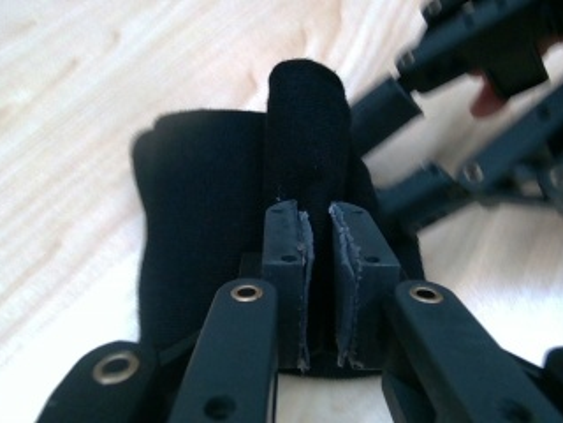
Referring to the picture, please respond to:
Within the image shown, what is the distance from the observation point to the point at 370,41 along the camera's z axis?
0.757 feet

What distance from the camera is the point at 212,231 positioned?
10.8cm

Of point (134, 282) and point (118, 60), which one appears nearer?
point (134, 282)

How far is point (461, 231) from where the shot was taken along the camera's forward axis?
15.9cm

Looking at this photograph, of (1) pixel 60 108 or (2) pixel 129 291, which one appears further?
(1) pixel 60 108

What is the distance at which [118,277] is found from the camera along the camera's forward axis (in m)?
0.15

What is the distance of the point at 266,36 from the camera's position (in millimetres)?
236

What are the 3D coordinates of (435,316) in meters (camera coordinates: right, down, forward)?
(0.025, 0.017, 0.062)

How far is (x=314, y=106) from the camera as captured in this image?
0.10 m

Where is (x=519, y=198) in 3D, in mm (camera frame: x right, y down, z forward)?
(69, -4, 111)

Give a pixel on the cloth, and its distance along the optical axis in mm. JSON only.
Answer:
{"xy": [303, 124], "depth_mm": 97}

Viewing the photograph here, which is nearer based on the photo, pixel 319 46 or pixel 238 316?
pixel 238 316

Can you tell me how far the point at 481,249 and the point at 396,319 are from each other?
0.355 feet

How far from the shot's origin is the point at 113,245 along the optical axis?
16.0 centimetres

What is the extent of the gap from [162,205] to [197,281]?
0.095 ft

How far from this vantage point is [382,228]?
0.12 metres

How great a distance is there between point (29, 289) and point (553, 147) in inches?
7.39

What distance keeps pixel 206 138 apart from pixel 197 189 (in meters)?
0.02
